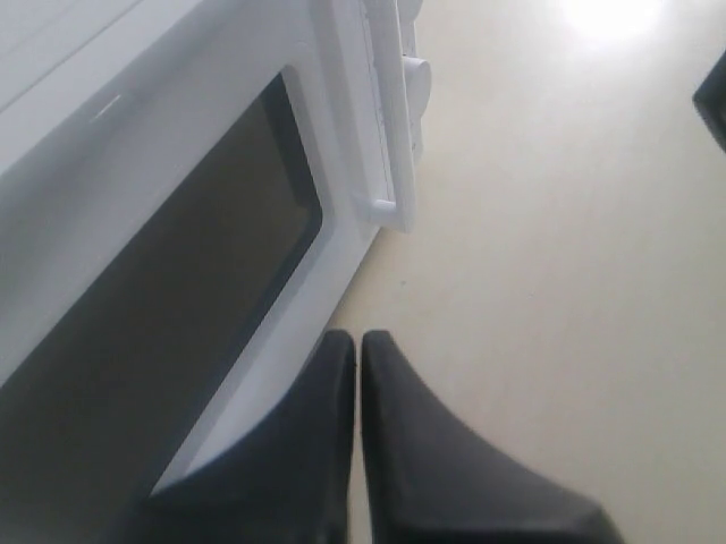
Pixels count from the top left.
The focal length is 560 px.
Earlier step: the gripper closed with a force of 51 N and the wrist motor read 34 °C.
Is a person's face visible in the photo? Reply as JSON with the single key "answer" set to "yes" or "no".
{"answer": "no"}
Say which is more distant from the camera: the point at (540, 411) or the point at (128, 247).
It's the point at (540, 411).
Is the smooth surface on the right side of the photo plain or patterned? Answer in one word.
Plain
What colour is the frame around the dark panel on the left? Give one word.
White
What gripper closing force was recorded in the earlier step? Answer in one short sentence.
The gripper closed with a force of 51 N.
Work out how far the spot @ (386, 113) is from the point at (128, 247). Use inches. No need to be exact.
I'd say 7 inches.
